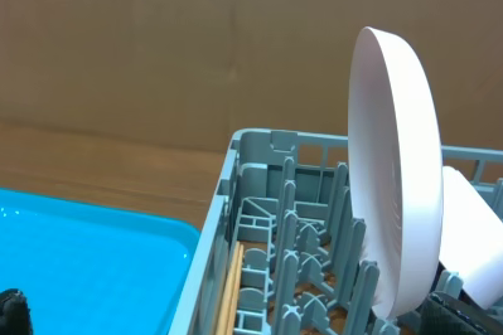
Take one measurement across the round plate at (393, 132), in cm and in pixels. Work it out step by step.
Actual size ~ 14.4 cm
Opposite edges: (395, 35), (395, 316)
Apparent size = 316 - 35 = 281 px
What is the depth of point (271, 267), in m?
0.38
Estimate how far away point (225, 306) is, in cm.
30.1
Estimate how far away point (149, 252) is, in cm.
40.8
